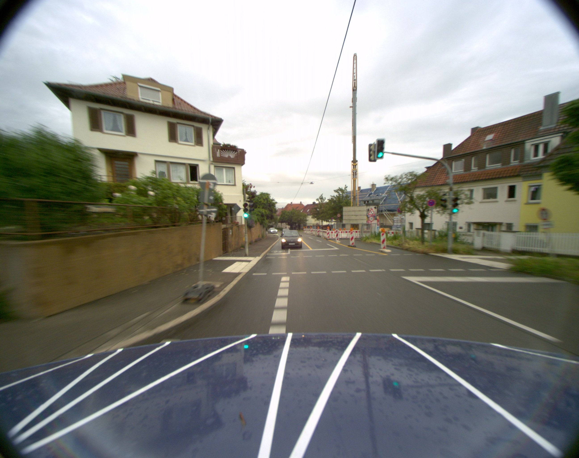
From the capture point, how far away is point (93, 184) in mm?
4513

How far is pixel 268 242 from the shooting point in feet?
74.9

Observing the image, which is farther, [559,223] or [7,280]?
[559,223]

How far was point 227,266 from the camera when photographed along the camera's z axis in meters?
8.97

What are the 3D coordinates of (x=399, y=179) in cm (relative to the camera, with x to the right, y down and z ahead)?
(704, -338, 1320)

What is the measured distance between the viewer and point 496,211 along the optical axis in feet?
56.0

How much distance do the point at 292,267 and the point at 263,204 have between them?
76.5 feet

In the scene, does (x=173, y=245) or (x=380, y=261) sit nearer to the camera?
(x=173, y=245)

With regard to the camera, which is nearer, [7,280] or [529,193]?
[7,280]

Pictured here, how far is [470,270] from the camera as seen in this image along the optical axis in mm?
7743

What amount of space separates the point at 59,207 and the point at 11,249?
3.45 ft

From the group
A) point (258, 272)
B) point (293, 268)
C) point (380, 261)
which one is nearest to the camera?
point (258, 272)

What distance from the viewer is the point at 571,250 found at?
881 centimetres

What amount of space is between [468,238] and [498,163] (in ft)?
22.0

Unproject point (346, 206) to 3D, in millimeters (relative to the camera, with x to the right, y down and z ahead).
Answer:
(9429, -4199, 34389)

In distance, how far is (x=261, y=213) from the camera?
28172 millimetres

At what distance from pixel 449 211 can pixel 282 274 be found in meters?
11.2

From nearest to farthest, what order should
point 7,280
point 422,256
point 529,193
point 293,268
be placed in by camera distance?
point 7,280
point 293,268
point 422,256
point 529,193

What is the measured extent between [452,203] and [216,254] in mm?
12547

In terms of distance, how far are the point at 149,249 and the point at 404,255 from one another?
1211 cm

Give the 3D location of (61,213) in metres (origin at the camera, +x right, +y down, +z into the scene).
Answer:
(-4.41, -0.34, 3.91)

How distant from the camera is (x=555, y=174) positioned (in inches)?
240

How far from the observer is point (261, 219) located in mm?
29458
